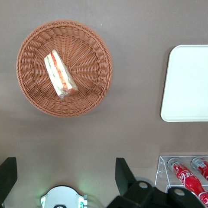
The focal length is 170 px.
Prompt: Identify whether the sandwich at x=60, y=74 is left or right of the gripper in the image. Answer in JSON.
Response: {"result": "left"}

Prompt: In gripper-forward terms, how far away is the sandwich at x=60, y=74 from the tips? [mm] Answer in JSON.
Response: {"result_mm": 327}

